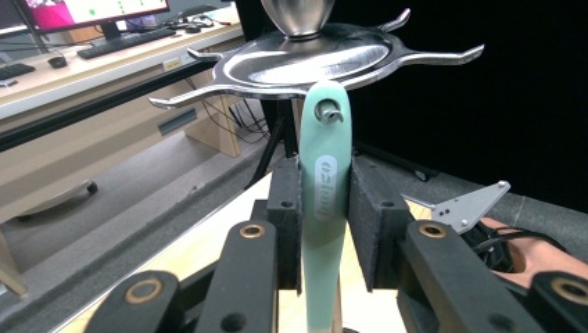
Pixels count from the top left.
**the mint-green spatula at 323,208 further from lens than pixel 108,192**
no

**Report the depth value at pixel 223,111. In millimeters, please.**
1747 mm

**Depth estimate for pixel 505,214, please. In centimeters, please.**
127.9 cm

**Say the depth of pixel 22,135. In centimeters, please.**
83.9 cm

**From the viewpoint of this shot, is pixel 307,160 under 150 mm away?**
yes

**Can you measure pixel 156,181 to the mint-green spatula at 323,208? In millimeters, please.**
1876 mm

